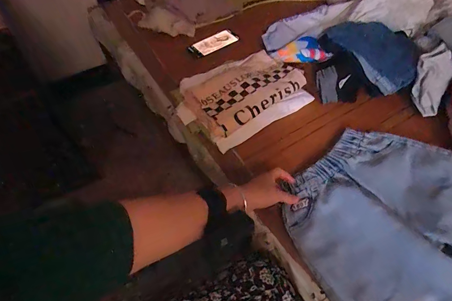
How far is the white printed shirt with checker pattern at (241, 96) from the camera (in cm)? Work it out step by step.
Edges: (184, 124), (288, 65)
Real size ≈ 31.0 cm
Size in the image = √((288 - 184)² + (124 - 65)²) = 120 px
Focal length ≈ 300 px
Distance from the camera = focal length · real size / size in the image = 300 · 31.0 / 120 = 77.5 cm
